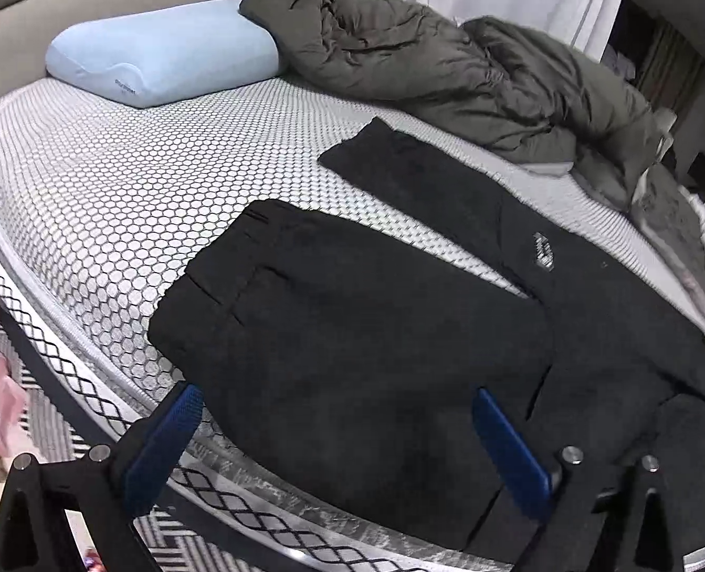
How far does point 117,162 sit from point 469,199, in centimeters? 40.3 cm
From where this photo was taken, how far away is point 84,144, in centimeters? 26.1 cm
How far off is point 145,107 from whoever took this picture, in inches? 14.1 in
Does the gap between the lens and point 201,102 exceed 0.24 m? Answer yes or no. yes
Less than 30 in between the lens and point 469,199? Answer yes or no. yes
